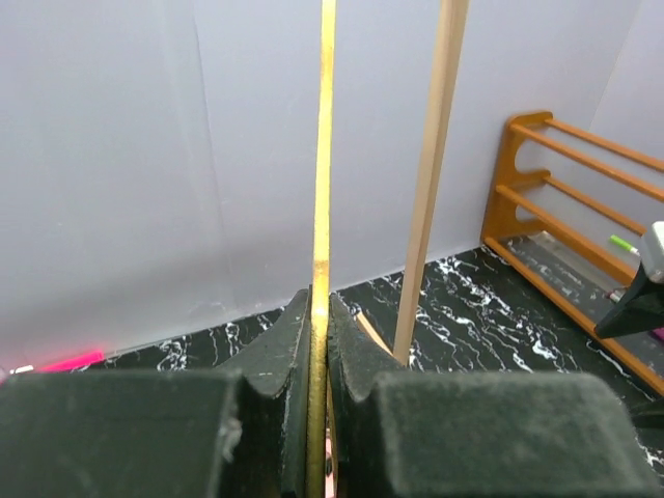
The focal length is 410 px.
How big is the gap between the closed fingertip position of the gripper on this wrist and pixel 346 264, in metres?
0.688

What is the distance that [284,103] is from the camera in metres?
0.619

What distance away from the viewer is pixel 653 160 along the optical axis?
2.114 feet

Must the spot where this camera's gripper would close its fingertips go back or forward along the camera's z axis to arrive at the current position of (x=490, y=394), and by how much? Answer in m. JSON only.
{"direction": "back", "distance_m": 0.116}

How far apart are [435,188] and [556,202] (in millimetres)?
593

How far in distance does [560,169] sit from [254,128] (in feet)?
2.158

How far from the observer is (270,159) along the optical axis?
0.660 m

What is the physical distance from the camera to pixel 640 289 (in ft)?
1.198

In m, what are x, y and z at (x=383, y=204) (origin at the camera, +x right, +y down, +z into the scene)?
(0.114, -0.092, 0.794)

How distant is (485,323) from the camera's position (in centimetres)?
75.9

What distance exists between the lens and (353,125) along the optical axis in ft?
2.236

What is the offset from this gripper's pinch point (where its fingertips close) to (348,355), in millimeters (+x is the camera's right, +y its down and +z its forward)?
(7, 3, -61)

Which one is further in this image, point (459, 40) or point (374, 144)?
point (374, 144)

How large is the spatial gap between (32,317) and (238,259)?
0.341 meters

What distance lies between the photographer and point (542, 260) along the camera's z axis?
901 millimetres

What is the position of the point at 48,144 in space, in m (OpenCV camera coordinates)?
(-0.366, -0.142, 0.532)

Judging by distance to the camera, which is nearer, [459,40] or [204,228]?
[459,40]

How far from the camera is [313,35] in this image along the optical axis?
581 mm

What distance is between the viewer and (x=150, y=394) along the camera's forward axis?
3.3 cm

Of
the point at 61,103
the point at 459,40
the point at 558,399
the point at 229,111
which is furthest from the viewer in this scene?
the point at 229,111

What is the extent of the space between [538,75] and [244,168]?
22.91 inches

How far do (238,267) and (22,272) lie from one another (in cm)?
32.9

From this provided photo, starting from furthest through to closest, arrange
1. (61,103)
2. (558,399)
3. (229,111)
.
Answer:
(229,111) → (61,103) → (558,399)

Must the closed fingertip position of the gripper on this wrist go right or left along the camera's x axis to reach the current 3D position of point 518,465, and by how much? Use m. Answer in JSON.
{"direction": "right", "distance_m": 0.016}

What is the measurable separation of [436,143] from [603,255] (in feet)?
1.469

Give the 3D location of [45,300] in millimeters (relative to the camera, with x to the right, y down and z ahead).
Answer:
(-447, 77, 643)
